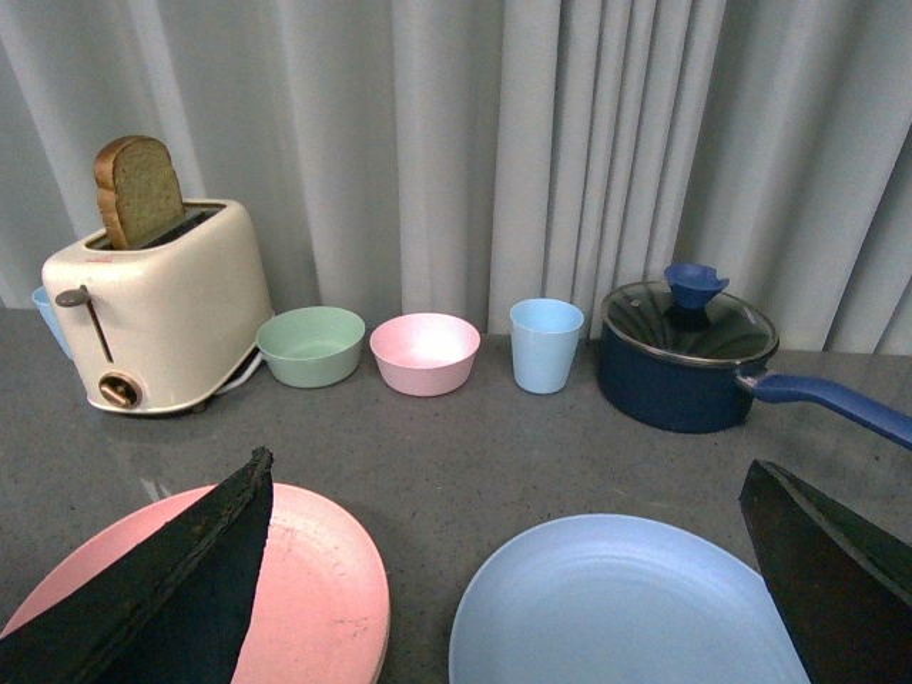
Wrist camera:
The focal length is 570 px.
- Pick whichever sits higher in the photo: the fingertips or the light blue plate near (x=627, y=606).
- The fingertips.
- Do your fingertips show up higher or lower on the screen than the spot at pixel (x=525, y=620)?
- Higher.
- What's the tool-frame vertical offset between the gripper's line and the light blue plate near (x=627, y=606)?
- Down: 27 cm.
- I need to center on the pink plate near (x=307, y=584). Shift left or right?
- Left.
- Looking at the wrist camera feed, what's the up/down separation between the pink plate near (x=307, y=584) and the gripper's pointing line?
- Down: 27 cm.
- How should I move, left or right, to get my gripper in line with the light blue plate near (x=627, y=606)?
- Right.
